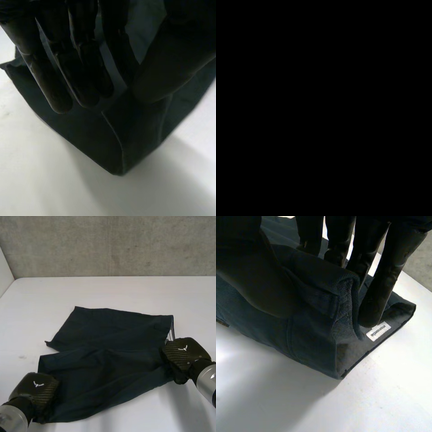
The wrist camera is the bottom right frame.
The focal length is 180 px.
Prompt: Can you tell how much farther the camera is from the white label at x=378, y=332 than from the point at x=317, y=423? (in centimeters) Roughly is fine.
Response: 15 centimetres

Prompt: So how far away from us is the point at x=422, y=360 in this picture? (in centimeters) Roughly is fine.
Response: 31 centimetres

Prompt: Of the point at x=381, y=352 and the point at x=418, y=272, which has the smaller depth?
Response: The point at x=381, y=352

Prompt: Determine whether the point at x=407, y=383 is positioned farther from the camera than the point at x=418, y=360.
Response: No

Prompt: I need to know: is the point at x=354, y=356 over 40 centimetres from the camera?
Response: No

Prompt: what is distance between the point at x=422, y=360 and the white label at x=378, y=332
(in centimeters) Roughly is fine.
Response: 9 centimetres

